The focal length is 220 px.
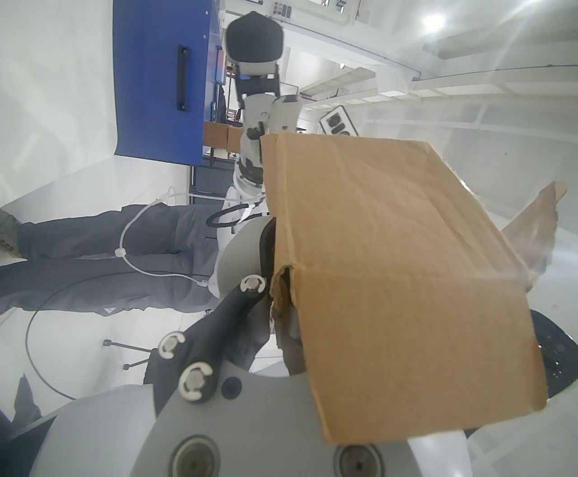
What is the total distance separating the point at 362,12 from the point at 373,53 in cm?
92.3

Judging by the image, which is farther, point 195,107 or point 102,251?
point 102,251

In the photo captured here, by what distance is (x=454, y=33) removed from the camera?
3762 millimetres

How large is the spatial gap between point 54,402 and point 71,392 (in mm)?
215

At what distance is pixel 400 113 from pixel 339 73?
2.133 meters

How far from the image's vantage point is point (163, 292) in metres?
0.705

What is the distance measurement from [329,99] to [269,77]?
26.380 ft

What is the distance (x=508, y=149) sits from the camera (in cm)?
359.9

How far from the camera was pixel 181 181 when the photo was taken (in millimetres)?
3827

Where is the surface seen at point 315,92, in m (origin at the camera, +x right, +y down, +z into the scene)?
(1.187, -4.931, 7.167)

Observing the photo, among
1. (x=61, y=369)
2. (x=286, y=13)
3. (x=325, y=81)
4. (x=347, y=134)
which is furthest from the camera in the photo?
(x=325, y=81)

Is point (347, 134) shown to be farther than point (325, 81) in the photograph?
No

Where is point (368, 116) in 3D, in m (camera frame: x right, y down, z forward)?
(2.656, -3.688, 6.437)

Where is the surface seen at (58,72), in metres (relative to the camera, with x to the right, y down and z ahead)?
(-0.320, -0.237, 0.273)

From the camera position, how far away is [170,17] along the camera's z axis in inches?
17.27

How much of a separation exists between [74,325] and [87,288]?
3.500 ft

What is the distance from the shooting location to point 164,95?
19.78 inches

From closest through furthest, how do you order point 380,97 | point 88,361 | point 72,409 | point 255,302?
1. point 255,302
2. point 72,409
3. point 88,361
4. point 380,97

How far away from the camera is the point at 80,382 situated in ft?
4.363

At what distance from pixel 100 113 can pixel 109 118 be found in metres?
0.037

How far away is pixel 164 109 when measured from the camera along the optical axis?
51.7cm

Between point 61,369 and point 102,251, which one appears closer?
point 102,251

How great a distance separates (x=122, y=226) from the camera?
32.52 inches
